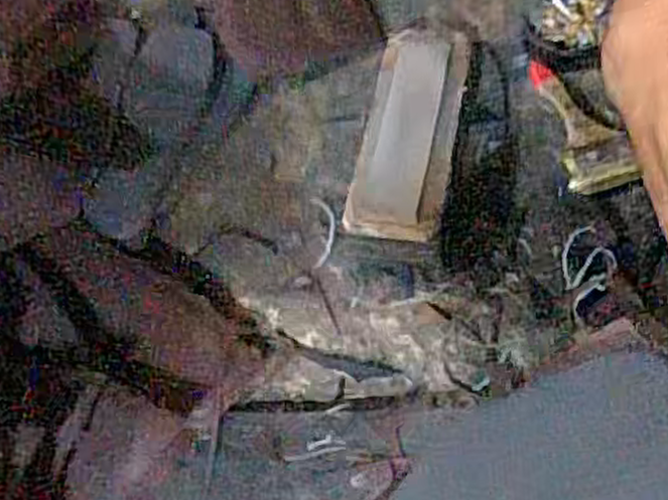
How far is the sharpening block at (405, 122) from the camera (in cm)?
73.1
